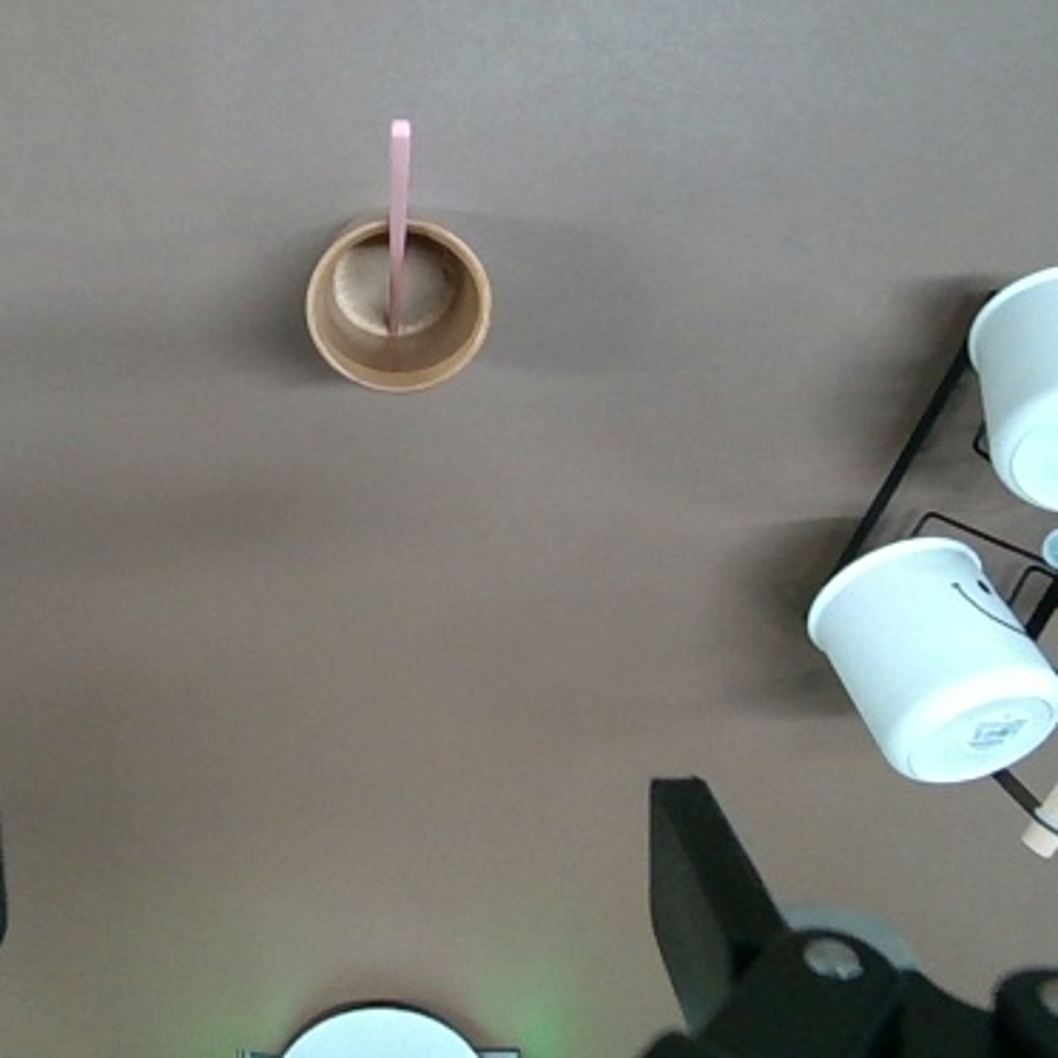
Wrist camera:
Quick check: width of the cup @ (957, 692)?
(A) 83 mm (B) 780 mm (C) 175 mm (D) 369 mm
(A) 83 mm

Let me know the depth of the cup @ (957, 692).
(A) 742 mm (B) 489 mm (C) 1126 mm
(B) 489 mm

